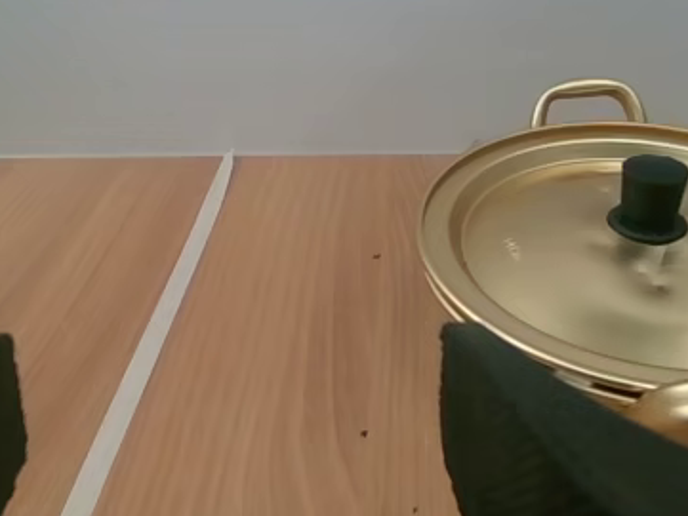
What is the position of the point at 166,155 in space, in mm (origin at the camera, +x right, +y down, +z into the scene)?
(-125, -73, 516)

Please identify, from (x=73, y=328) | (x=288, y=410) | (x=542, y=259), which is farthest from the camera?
(x=73, y=328)

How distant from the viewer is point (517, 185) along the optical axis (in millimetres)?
325

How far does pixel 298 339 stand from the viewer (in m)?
0.35

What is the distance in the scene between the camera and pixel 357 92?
1.556 ft

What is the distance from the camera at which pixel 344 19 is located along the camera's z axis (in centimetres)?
44.5

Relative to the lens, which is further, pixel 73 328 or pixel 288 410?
pixel 73 328

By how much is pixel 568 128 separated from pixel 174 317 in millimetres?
211

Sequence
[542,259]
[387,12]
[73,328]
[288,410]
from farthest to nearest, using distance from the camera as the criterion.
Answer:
[387,12], [73,328], [288,410], [542,259]

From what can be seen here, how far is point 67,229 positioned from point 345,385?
0.713 feet

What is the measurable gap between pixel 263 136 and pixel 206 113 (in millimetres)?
41

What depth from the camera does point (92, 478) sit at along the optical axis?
0.962ft

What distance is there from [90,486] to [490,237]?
7.20 inches

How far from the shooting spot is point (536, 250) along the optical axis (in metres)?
0.28

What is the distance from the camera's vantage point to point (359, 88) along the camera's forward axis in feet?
1.55

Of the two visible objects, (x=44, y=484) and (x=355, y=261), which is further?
(x=355, y=261)

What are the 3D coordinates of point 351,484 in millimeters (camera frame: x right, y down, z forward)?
(3, 85, 286)

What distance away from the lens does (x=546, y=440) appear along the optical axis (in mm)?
81

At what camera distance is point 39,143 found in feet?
1.70

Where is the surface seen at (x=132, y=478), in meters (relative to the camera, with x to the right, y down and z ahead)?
(-0.083, 0.086, 0.293)

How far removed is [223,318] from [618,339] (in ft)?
0.64

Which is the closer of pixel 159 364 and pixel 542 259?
pixel 542 259

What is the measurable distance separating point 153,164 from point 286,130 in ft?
0.32
